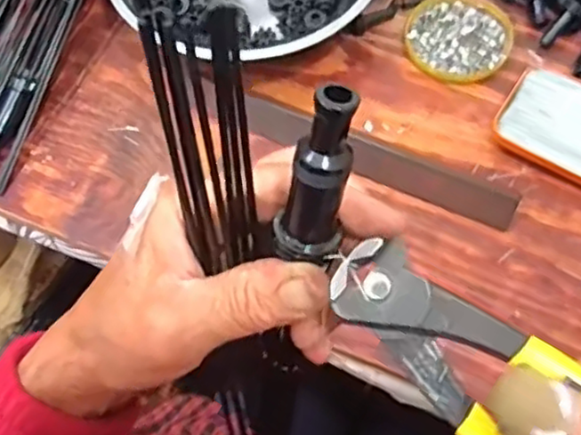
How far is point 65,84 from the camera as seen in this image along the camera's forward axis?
55.5cm

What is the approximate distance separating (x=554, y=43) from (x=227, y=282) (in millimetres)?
421

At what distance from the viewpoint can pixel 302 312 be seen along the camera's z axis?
23.8 cm

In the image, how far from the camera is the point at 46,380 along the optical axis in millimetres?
272

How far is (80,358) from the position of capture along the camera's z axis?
263 millimetres

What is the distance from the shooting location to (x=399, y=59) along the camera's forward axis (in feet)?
1.815

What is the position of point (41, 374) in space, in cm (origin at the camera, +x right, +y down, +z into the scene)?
(-10.1, 6.3, 27.2)

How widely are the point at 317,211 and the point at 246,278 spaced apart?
39 mm

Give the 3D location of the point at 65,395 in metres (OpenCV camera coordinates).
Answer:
(-0.091, 0.071, 0.272)

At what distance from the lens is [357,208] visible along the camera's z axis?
235mm

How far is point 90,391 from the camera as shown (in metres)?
0.270

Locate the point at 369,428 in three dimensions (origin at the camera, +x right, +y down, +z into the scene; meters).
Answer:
(0.073, 0.195, 0.652)

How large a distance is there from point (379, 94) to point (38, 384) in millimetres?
357

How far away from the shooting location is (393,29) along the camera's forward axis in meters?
0.561

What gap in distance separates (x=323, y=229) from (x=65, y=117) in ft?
1.239

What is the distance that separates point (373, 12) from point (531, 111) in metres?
0.157

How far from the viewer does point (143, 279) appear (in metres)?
0.252
